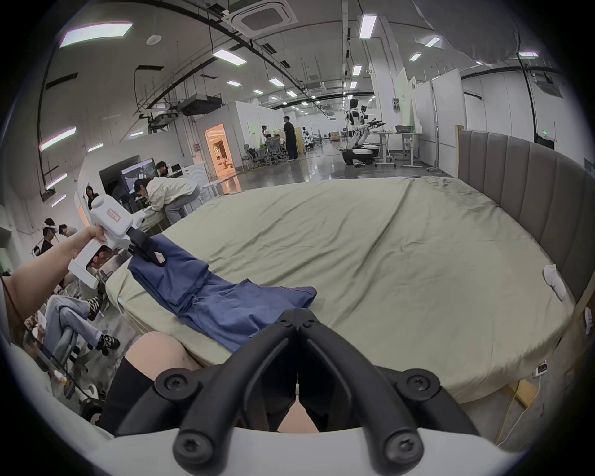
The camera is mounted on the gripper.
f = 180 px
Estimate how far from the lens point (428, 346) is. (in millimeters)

203 mm.

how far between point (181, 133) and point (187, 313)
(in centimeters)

870.5 cm.

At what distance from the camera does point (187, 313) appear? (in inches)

12.8 in.

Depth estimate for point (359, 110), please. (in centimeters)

320.6 cm.

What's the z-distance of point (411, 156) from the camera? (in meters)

2.919 m.

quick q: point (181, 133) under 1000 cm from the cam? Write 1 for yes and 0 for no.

1

